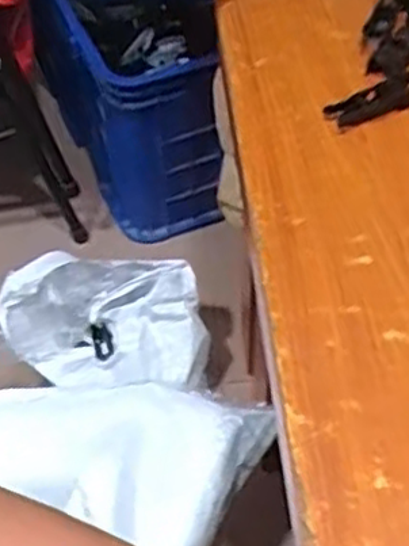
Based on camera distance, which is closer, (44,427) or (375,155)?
(375,155)

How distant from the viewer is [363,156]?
1.872 ft

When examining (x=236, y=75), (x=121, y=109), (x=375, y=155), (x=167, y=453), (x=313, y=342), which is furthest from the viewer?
(x=121, y=109)

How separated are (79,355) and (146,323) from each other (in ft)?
0.33

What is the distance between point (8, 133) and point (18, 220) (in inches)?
7.31

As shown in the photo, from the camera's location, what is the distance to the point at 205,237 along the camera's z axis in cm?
134.4

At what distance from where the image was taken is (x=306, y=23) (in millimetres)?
669

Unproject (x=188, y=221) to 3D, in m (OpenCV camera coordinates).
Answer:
(-0.025, -0.080, 1.331)

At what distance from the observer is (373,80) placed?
0.61m

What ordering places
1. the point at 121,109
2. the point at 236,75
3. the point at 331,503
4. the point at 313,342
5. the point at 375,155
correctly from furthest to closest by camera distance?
the point at 121,109 → the point at 236,75 → the point at 375,155 → the point at 313,342 → the point at 331,503

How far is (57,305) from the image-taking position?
3.617 ft

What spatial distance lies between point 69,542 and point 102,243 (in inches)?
41.64

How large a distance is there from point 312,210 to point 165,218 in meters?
0.80

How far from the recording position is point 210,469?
0.83 metres

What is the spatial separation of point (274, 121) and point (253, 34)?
10.1cm

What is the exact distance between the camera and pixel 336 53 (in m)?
0.65

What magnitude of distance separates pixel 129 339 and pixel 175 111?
12.61 inches

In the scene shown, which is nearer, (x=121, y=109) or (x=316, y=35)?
(x=316, y=35)

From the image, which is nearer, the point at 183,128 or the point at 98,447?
the point at 98,447

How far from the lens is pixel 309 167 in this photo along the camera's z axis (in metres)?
0.56

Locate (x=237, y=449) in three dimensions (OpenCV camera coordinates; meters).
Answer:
(0.034, 0.179, 0.847)

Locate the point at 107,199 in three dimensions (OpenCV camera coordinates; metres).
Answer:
(-0.157, -0.117, 1.367)

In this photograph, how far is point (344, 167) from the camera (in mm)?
564
